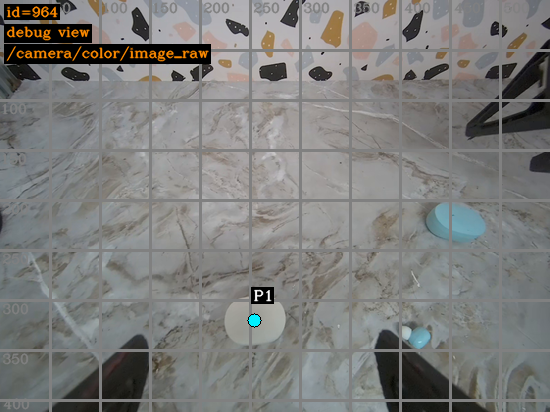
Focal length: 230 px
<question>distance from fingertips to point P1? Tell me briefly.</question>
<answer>The fingertips are 13.3 centimetres from point P1.</answer>
